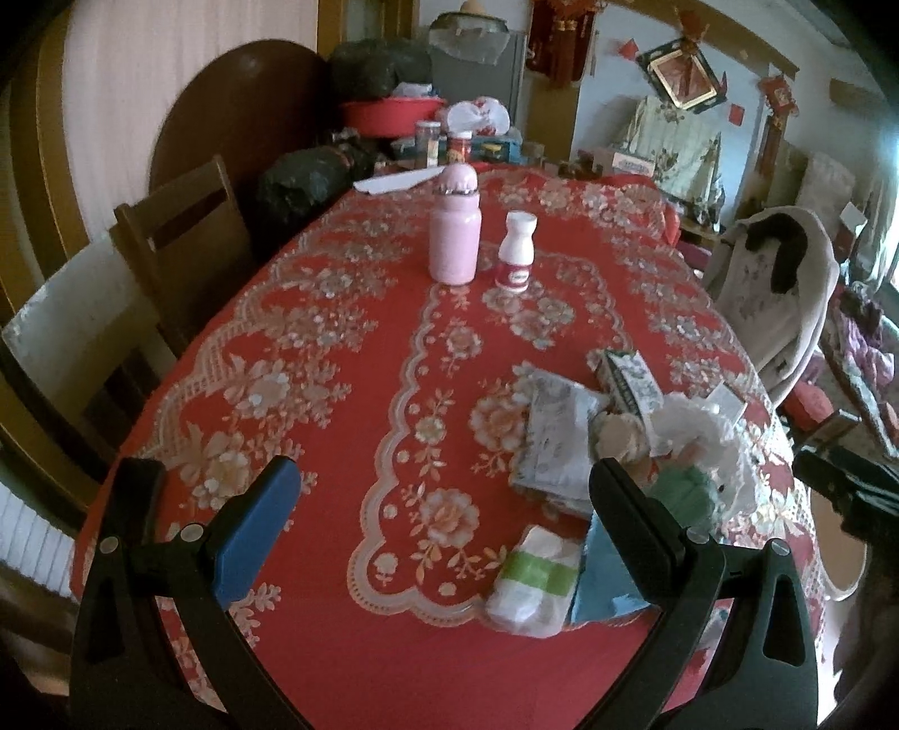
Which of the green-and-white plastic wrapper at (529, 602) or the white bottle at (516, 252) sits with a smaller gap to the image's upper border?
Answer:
The white bottle
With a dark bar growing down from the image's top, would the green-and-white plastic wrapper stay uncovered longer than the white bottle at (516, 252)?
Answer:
Yes
